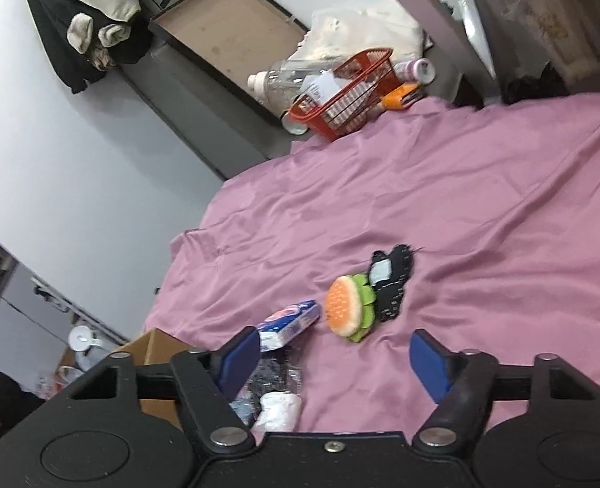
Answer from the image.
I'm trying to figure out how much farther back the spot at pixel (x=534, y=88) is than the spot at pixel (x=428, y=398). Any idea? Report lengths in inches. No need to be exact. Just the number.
16

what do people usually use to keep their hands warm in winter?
gloves or mittens

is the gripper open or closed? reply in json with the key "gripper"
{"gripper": "open"}

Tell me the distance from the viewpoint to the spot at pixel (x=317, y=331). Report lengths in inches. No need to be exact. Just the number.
14

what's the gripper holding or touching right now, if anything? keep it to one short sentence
it isn't holding anything.

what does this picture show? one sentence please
a robot gripper's view of a pink sheet with a toy burger, a black item and a blue and white box on it, and a basket and other clutter at the back.

